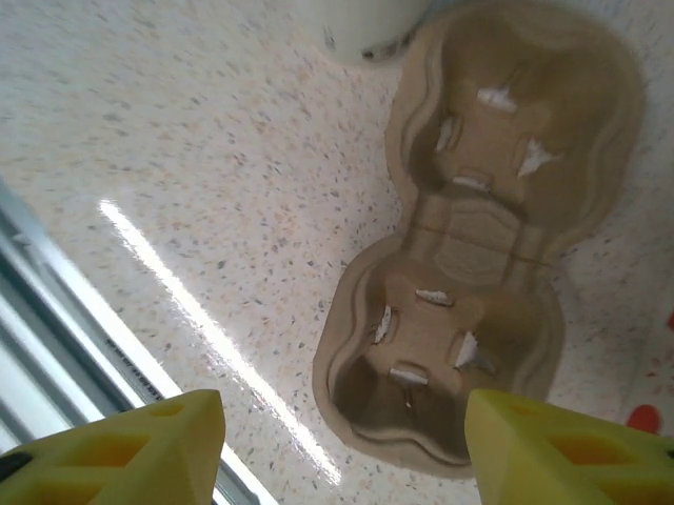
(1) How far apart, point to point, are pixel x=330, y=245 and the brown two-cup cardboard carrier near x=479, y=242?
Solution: around 8 centimeters
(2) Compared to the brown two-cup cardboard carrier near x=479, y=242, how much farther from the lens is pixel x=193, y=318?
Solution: around 4 centimeters
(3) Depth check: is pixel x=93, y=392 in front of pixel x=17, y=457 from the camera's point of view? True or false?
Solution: false
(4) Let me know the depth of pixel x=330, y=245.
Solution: around 22 centimeters
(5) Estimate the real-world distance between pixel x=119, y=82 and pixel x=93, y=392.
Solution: around 17 centimeters
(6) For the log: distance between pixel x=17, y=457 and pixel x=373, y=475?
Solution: around 20 centimeters
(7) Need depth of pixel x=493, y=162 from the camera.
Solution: around 22 centimeters
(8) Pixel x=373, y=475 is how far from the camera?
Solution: around 23 centimeters
